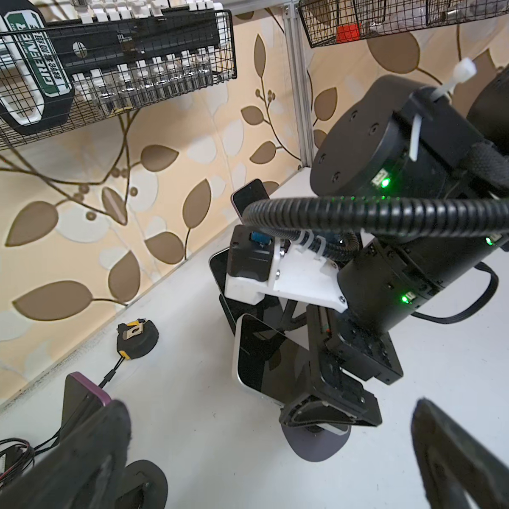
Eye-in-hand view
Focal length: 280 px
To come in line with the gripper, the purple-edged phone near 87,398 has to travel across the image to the right.
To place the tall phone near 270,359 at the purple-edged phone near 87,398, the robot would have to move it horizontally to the left in the image.
